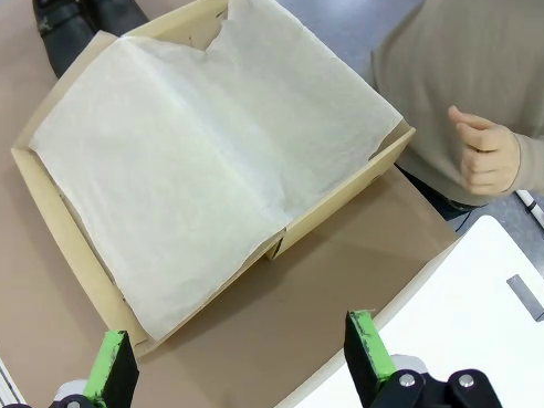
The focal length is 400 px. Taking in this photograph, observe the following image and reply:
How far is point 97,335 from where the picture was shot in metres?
0.430

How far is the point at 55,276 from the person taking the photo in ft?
1.477

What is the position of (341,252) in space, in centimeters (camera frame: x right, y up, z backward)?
(8.9, -6.3, -50.9)

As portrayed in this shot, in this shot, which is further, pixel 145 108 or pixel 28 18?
pixel 28 18

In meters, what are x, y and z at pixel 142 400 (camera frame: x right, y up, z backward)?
(-0.147, -0.229, -0.408)

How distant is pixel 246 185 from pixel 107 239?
0.636 ft

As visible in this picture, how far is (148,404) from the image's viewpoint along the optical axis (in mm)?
407

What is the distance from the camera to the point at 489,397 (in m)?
0.084

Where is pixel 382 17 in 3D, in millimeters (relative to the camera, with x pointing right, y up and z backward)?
(656, 1079, -2100)

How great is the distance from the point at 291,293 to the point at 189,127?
230mm

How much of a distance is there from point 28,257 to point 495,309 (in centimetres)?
58.9

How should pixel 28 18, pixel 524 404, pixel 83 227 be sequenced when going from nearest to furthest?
1. pixel 524 404
2. pixel 83 227
3. pixel 28 18

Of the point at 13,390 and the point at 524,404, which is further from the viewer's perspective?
the point at 13,390

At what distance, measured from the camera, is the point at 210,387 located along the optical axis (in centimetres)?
42.5

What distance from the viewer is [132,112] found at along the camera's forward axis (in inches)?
17.62

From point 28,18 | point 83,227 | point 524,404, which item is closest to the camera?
point 524,404

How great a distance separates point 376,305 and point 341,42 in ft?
5.836

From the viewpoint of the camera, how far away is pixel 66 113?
477mm

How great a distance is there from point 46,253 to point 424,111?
0.599m

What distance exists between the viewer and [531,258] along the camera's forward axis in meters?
1.453

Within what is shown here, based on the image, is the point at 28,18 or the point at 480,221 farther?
the point at 28,18

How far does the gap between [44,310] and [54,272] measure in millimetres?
51

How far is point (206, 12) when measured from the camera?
1.734 feet
